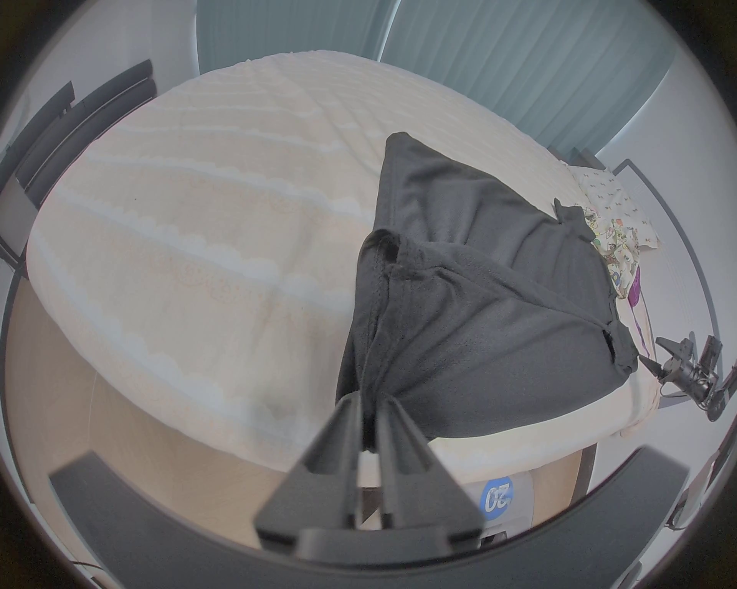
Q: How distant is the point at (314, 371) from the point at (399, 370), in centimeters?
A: Roughly 4.6 centimeters.
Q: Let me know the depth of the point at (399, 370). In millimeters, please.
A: Roughly 106 millimeters.
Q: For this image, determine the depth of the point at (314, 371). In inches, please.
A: Roughly 3.9 inches.
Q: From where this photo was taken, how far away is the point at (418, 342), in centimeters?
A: Roughly 11.6 centimeters.
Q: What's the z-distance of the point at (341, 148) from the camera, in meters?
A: Roughly 0.181 meters.
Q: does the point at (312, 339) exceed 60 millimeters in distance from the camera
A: Yep.
